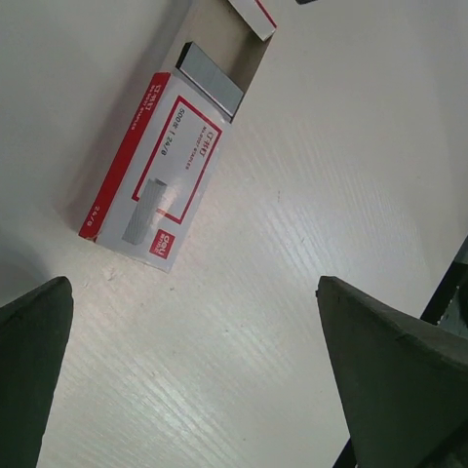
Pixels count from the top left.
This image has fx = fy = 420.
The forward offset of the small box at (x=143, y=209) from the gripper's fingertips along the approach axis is 2.7 centimeters.
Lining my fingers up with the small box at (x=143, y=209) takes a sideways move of 1.9 centimeters left.
